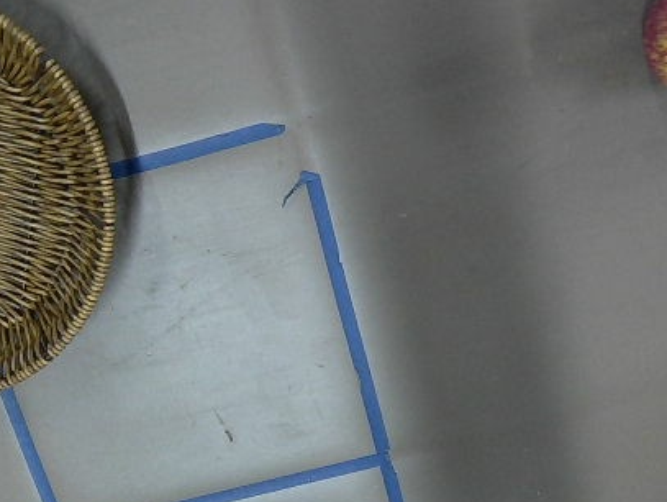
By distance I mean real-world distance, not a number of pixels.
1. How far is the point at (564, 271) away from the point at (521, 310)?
Roughly 3.7 cm in a straight line.
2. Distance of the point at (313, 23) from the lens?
It's about 46.2 cm away.
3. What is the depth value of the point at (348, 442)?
That's 51.5 cm.
